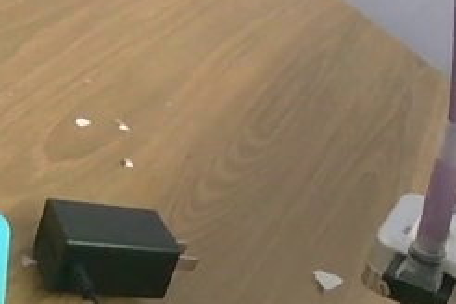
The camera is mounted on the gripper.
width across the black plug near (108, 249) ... 35 millimeters
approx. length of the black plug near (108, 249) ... 57 millimeters
